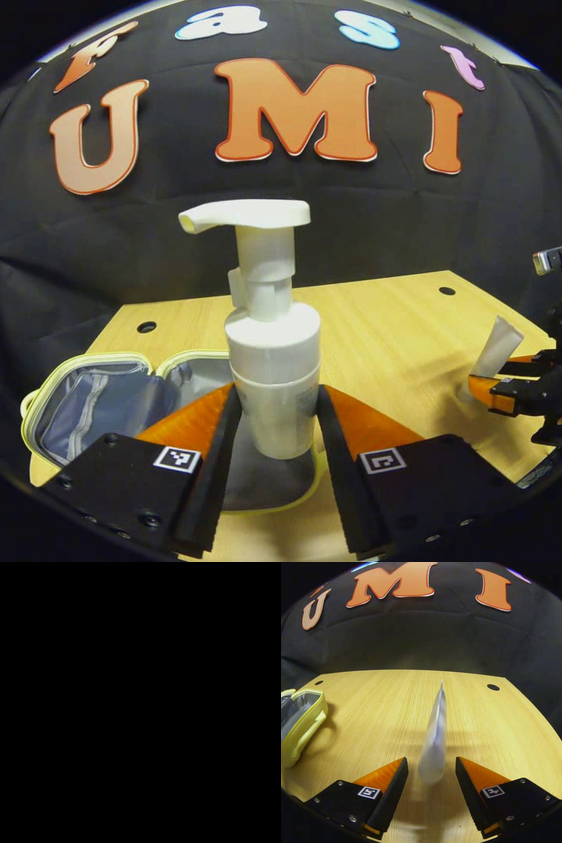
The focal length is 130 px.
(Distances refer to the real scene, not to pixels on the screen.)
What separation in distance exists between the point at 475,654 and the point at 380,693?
418mm

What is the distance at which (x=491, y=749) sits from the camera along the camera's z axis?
0.21 metres

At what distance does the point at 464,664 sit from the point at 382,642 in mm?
371

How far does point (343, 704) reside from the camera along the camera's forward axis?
33.2cm

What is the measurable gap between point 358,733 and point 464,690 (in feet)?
1.14

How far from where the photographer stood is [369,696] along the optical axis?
0.37 metres

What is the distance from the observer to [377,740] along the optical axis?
23.3 cm

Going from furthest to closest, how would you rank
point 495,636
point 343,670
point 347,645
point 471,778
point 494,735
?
point 343,670 → point 347,645 → point 495,636 → point 494,735 → point 471,778

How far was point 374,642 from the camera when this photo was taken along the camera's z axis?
44.4 cm

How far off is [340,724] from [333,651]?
473 millimetres

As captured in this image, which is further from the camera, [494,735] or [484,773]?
[494,735]

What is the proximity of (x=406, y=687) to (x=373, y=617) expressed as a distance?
364 mm

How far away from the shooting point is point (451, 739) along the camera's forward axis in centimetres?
24.0

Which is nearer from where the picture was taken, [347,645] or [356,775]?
[356,775]

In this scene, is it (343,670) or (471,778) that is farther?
(343,670)

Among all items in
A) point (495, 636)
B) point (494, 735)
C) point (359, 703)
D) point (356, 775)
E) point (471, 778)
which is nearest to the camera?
point (471, 778)

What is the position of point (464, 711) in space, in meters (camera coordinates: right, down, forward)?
(0.115, 0.026, 0.314)

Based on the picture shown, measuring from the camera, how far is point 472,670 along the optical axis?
0.52 m

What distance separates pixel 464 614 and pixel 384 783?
0.56m

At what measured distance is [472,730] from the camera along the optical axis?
0.843 feet

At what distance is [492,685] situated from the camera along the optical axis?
17.58 inches

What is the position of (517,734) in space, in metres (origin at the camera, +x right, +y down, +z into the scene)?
(0.240, 0.090, 0.235)

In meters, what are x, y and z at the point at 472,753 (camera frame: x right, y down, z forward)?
(0.098, 0.111, 0.209)
